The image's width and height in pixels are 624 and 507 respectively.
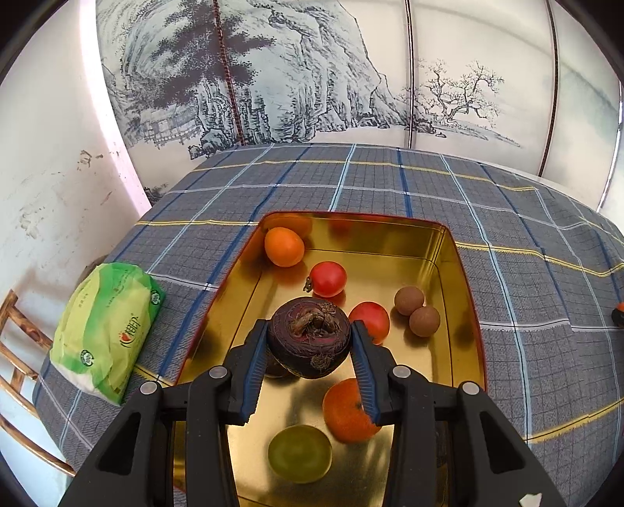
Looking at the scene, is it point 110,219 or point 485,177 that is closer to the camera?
point 485,177

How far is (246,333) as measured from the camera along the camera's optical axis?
0.189 meters

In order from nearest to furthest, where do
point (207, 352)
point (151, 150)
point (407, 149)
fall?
point (207, 352), point (407, 149), point (151, 150)

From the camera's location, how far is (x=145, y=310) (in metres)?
0.187

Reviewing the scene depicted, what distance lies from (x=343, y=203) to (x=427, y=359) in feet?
0.755

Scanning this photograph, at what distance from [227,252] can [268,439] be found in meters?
0.206

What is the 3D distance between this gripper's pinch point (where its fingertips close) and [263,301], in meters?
0.092

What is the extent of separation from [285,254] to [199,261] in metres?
0.116

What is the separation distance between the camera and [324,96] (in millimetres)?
526

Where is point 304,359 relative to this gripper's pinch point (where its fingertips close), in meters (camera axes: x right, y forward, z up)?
(-0.002, -0.037, -0.005)

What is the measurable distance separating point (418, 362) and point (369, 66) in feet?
2.153

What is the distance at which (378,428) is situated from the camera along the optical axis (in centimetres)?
11.1

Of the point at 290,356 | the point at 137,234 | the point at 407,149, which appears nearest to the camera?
the point at 290,356

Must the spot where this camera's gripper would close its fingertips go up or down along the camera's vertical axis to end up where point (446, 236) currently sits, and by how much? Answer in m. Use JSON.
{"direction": "up", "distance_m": 0.060}

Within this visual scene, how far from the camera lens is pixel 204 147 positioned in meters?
0.652

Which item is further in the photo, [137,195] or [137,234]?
[137,195]

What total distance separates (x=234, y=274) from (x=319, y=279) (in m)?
0.068

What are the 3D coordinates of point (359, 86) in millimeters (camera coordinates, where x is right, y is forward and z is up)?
(130, 493, 468)

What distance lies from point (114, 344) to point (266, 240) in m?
0.176

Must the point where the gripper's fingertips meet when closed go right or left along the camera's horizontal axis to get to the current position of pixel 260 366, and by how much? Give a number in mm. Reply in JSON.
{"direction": "left", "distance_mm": 19}

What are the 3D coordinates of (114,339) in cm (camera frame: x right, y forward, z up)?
(-16.9, 14.8, -6.5)

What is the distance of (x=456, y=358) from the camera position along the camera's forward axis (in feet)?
0.459

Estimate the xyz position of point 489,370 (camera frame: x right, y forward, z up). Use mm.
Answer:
(144, 139, -85)

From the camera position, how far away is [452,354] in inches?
5.88

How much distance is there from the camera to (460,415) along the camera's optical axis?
0.169 ft

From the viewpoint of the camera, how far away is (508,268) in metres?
0.207

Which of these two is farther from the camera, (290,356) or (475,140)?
(475,140)
